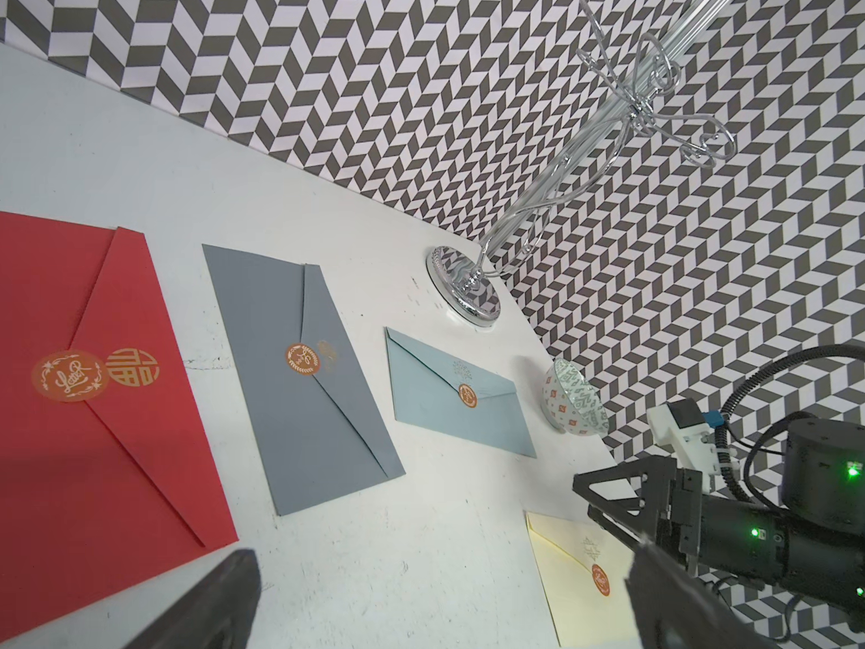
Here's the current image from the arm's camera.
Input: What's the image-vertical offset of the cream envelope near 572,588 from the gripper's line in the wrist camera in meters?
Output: 0.293 down
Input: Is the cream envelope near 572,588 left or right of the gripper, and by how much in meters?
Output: 0.147 to the right
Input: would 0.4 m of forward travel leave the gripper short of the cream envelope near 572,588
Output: no
